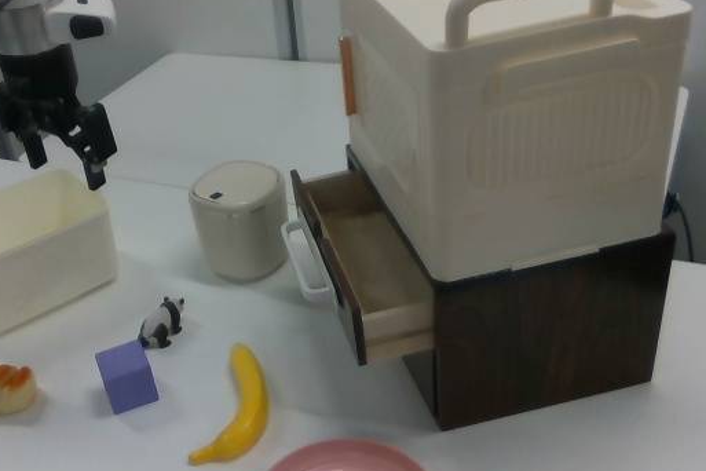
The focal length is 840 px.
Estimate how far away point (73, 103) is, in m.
0.882
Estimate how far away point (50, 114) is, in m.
0.884
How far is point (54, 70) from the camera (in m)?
0.845
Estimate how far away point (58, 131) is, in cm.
89.0
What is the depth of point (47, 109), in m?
0.888
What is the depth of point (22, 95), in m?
0.855
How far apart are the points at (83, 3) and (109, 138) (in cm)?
14.1
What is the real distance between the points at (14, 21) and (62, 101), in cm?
10.1
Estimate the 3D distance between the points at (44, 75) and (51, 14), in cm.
6.5
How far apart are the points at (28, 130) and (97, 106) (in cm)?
10.3
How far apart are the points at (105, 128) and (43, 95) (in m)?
0.071
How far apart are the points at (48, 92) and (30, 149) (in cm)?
12.3
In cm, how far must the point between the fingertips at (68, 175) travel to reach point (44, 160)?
4.5
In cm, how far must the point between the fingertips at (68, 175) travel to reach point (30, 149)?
5.2
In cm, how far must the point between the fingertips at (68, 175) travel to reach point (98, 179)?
5.8
